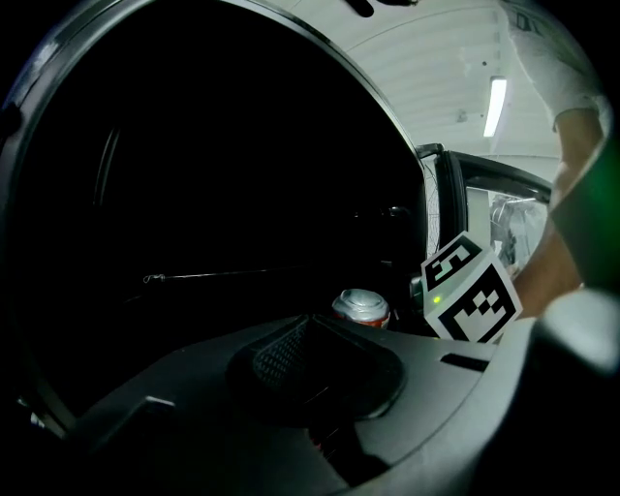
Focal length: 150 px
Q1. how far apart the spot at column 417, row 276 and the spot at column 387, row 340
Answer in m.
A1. Around 0.093 m

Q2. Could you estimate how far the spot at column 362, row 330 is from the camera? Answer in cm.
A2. Around 7.5 cm

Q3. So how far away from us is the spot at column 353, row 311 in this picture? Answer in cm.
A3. Around 13.6 cm

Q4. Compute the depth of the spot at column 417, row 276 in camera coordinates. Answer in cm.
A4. Around 12.5 cm

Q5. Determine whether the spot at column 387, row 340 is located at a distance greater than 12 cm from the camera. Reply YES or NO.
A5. NO

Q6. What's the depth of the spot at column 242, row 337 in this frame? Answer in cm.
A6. Around 6.8 cm

